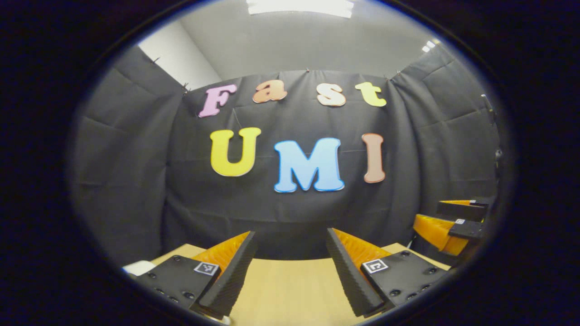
[INFO] dist the surface at (370, 235) to the surface at (364, 254) (inches): 16
[INFO] measured depth of the surface at (370, 235) (inches): 15
[INFO] the surface at (238, 178) ↔ the surface at (370, 238) distance (inches): 21
[INFO] the surface at (379, 251) → the surface at (348, 264) length (inches): 1
[INFO] depth reading for the surface at (379, 251) (inches): 3
[INFO] lens-to-surface at (370, 238) distance (inches): 15
